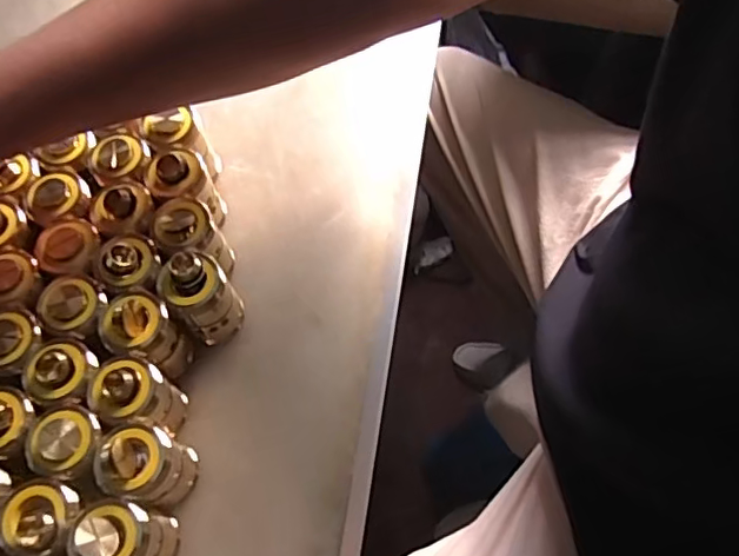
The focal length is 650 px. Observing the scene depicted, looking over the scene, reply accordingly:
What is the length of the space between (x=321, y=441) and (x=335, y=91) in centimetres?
27.3

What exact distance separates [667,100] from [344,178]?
23.3cm

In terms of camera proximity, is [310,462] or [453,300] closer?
[310,462]

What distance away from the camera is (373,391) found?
0.42 m

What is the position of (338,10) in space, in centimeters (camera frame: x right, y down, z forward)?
(-1.7, -14.3, 34.9)

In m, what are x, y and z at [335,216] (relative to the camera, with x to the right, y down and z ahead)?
(-0.024, -0.044, 0.469)

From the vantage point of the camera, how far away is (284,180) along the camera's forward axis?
0.48m

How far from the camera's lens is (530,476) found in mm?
591

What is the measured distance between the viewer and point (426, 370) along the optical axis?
1141 mm

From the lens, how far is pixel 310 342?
430 millimetres

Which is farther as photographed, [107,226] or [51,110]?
[107,226]

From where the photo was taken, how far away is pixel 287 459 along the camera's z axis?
40.2cm

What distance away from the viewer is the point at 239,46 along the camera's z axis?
0.35 m

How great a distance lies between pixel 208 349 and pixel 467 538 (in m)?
0.29

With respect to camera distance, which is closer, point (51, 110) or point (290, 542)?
point (51, 110)

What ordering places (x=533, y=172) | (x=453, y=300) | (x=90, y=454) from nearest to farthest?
1. (x=90, y=454)
2. (x=533, y=172)
3. (x=453, y=300)

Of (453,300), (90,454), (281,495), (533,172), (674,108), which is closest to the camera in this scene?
(674,108)

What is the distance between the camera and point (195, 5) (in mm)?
329

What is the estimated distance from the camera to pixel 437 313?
3.932 ft

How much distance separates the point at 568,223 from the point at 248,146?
1.011 ft

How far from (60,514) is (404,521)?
0.72 m

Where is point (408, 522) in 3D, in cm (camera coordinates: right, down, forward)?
(5.9, 36.4, 97.7)

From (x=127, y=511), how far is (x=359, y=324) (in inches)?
6.96
